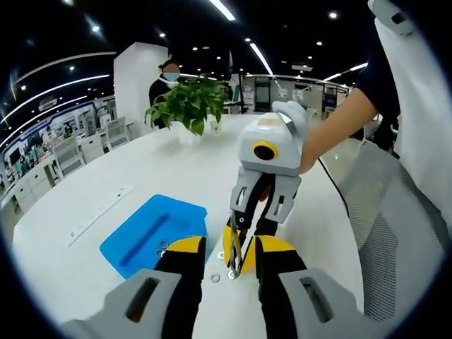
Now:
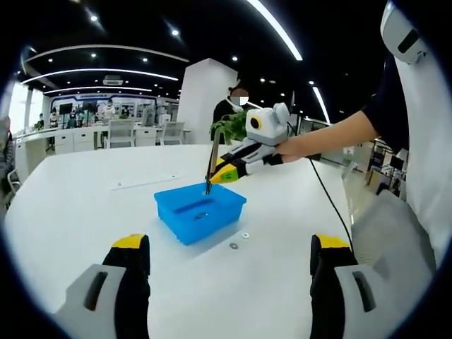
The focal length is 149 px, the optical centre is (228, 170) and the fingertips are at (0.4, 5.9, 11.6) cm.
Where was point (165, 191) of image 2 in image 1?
[110, 236]
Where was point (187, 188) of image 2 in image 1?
[134, 217]
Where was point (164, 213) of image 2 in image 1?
[116, 267]
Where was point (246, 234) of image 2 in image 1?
[222, 252]
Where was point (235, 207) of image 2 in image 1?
[197, 224]
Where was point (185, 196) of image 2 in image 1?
[134, 230]
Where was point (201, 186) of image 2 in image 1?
[150, 203]
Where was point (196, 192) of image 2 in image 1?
[144, 217]
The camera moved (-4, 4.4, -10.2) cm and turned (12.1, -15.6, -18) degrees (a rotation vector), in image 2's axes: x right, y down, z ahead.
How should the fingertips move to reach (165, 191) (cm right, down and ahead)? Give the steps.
Same point in image 1: (110, 236)
Lens distortion: too large to triangulate
Depth ≈ 29.3 cm
Right of the camera ≈ -13.4 cm
Down from the camera ≈ 4.5 cm
Offset = (right, down, depth) - fingertips = (-13.4, 4.5, 29.3) - (0.4, 5.9, 11.6) = (-13.8, -1.4, 17.7) cm
Is that point where the fingertips would close? no
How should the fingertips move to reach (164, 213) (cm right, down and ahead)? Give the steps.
Same point in image 1: (116, 267)
Lens distortion: too large to triangulate
Depth ≈ 25.1 cm
Right of the camera ≈ -12.1 cm
Down from the camera ≈ 8.0 cm
Offset = (right, down, depth) - fingertips = (-12.1, 8.0, 25.1) - (0.4, 5.9, 11.6) = (-12.5, 2.1, 13.5) cm
Is that point where the fingertips would close? no
